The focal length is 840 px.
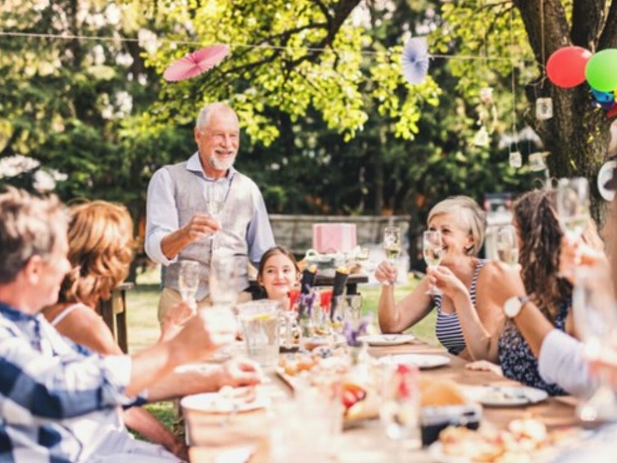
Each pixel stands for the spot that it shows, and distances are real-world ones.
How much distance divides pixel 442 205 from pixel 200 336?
216 cm

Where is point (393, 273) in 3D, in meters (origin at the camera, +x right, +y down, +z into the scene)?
(0.40, 0.20, 3.91)

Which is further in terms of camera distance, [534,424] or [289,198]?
[289,198]

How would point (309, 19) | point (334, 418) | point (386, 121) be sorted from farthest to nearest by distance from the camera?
point (386, 121), point (309, 19), point (334, 418)

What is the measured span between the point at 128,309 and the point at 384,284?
9167 mm

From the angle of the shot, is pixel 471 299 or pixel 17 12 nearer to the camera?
pixel 471 299

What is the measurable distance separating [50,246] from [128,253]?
2.60 feet

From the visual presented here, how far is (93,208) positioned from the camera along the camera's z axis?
288cm

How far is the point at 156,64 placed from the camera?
9586 millimetres

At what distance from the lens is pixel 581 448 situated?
1.11m

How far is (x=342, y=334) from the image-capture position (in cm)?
346

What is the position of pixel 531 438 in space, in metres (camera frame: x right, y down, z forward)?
(0.51, 0.47, 1.92)

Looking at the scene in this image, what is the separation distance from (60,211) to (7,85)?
15.4 metres

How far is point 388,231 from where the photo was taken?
384 cm

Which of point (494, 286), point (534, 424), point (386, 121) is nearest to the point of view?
point (534, 424)

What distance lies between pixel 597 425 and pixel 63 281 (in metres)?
1.71

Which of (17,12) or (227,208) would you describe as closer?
(227,208)

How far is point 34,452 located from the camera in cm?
212

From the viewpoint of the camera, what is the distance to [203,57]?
20.9 ft

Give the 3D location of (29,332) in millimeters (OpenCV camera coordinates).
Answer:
(-749, 272, 2226)

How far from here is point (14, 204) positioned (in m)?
2.09

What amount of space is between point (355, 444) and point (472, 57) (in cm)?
770

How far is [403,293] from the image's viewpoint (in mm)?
14197
